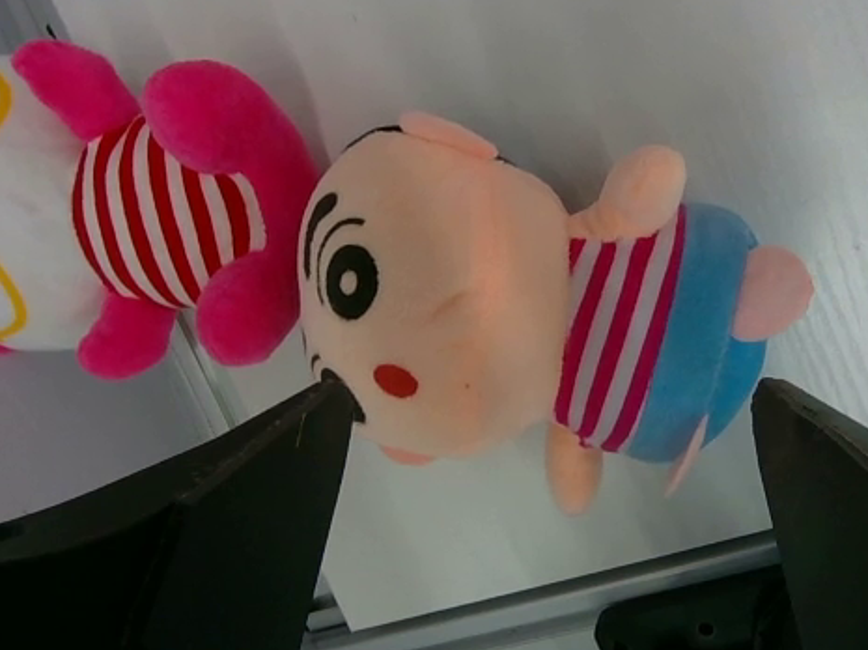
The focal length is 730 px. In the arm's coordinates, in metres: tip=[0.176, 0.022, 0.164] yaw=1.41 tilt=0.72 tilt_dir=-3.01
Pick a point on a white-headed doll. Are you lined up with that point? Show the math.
White-headed doll: at (84, 213)
Going straight down, the gripper lands at: (617, 318)
Gap right in the picture ≈ -0.205 m
Gap up in the picture ≈ 0.032 m
Picture right, in the arm's axes = (cos(yaw), sin(yaw)) = (cos(1.41), sin(1.41)) = (0.160, 0.987)
Picture up, in the arm's axes = (-sin(yaw), cos(yaw)) = (-0.987, 0.160)
Move = gap right × picture right + gap up × picture up = -0.205 × (0.160, 0.987) + 0.032 × (-0.987, 0.160) = (-0.064, -0.197) m
New position = tip + move = (0.176, 0.022) + (-0.064, -0.197) = (0.112, -0.175) m
Distance to move = √((-0.064)² + (-0.197)²) = 0.207 m
Lined up (within 0.02 m)? 0.207 ≥ 0.02, so no
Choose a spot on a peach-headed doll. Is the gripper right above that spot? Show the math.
Peach-headed doll: at (497, 316)
Going straight down, the gripper lands at: (617, 318)
Gap right in the picture ≈ -0.033 m
Gap up in the picture ≈ 0.003 m
Picture right, in the arm's axes = (cos(yaw), sin(yaw)) = (cos(1.41), sin(1.41)) = (0.160, 0.987)
Picture up, in the arm's axes = (-sin(yaw), cos(yaw)) = (-0.987, 0.160)
Move = gap right × picture right + gap up × picture up = -0.033 × (0.160, 0.987) + 0.003 × (-0.987, 0.160) = (-0.008, -0.032) m
New position = tip + move = (0.176, 0.022) + (-0.008, -0.032) = (0.168, -0.010) m
Distance to move = √((-0.008)² + (-0.032)²) = 0.033 m
Lined up (within 0.02 m)? 0.033 ≥ 0.02, so no
